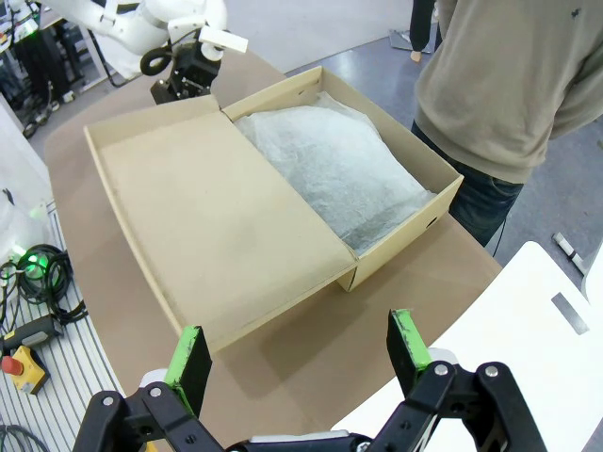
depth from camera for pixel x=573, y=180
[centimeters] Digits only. 164.6
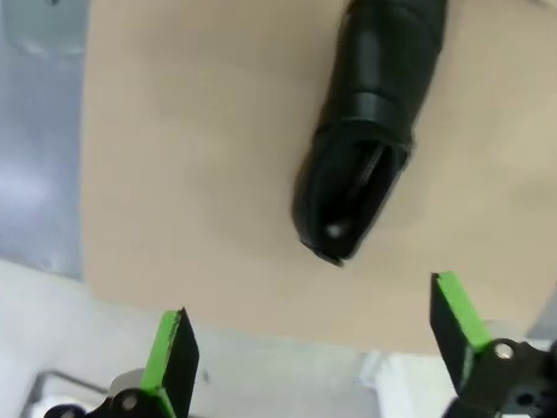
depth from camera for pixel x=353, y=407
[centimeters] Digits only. 209.2
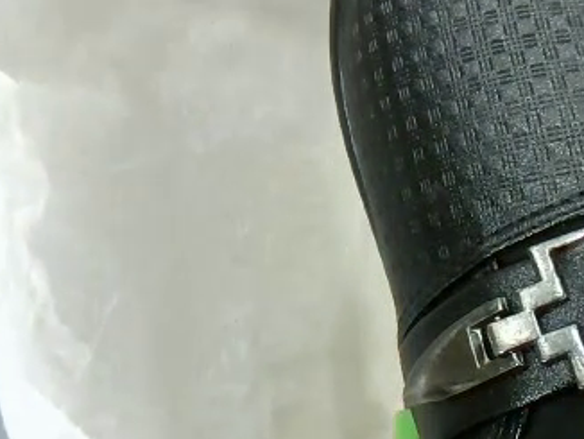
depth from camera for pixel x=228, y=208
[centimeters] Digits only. 28.1
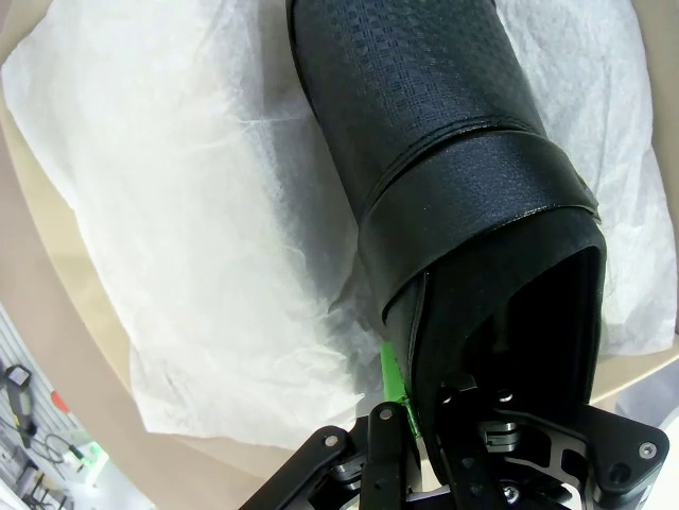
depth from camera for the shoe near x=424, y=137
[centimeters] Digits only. 9.0
